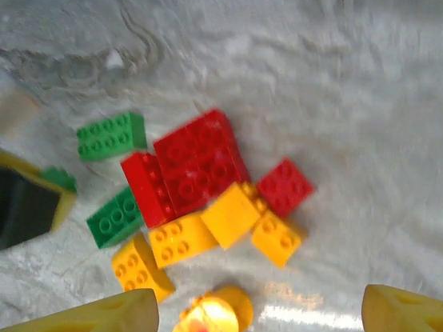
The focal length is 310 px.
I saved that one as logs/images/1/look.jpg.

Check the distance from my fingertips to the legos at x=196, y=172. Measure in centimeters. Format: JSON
{"estimate_cm": 16.9}
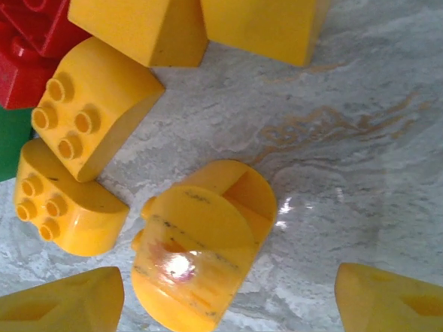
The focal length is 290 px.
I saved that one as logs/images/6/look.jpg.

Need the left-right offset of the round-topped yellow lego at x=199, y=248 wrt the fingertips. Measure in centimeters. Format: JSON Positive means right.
{"right_cm": -1.0}
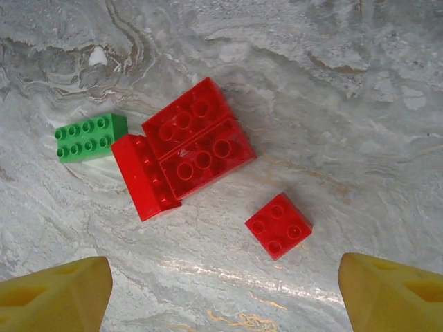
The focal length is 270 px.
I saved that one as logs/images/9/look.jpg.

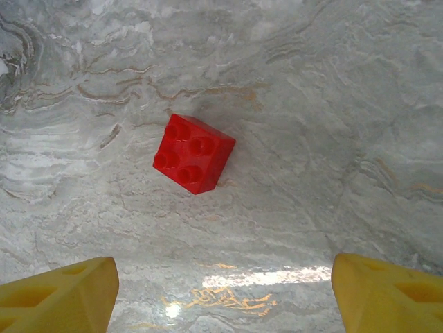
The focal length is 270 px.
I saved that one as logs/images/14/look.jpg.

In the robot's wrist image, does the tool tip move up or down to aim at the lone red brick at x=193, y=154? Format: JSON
{"estimate": "up"}
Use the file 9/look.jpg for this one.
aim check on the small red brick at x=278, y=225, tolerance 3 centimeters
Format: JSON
{"estimate": false}
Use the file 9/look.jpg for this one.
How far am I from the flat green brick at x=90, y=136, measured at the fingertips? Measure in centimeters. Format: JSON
{"estimate_cm": 18.6}
